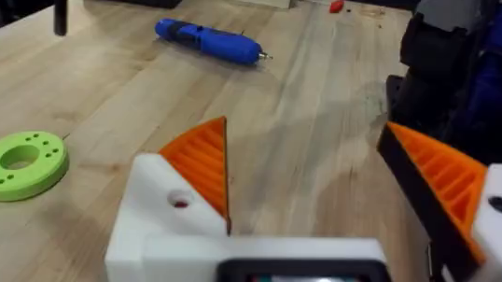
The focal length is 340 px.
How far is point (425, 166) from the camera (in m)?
0.17
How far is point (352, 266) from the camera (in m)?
0.10
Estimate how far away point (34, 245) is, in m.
0.30
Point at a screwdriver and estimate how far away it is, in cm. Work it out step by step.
Location: (233, 48)
Edges: (210, 54), (216, 30)
Apparent size = √((216 - 210)² + (54 - 30)²) = 25 px
True size ≈ 4.3 cm
Distance = focal length × true size / apparent size = 340 × 4.3 / 25 = 58.5 cm
